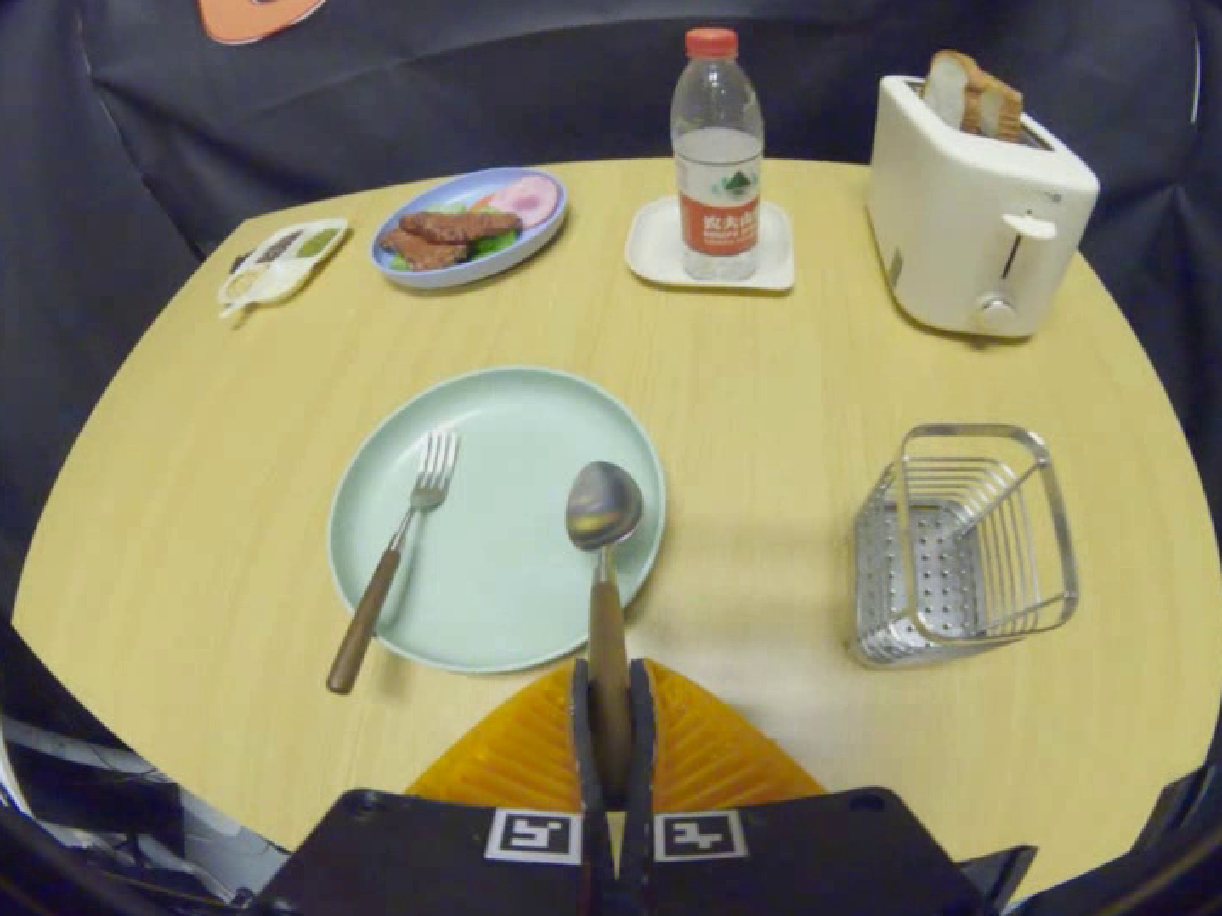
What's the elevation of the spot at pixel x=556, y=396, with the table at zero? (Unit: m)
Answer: 0.018m.
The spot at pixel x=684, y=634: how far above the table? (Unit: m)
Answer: 0.000m.
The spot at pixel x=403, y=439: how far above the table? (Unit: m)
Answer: 0.015m.
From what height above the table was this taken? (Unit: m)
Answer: 0.290m.
